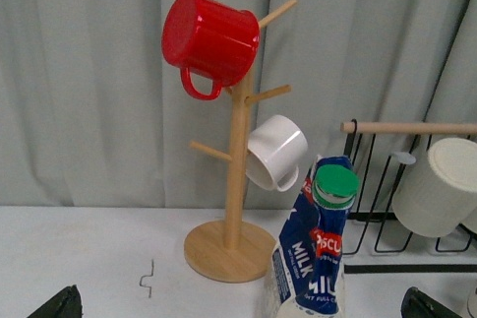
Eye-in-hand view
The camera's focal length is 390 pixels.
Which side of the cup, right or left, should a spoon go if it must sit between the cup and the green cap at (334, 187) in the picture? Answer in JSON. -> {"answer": "right"}
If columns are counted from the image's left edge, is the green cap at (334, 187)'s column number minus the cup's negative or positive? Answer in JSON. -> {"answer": "positive"}
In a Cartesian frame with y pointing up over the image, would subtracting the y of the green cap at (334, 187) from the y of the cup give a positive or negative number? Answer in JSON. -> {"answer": "positive"}
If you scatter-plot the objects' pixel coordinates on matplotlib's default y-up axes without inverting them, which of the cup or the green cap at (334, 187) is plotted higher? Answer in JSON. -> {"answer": "the green cap"}
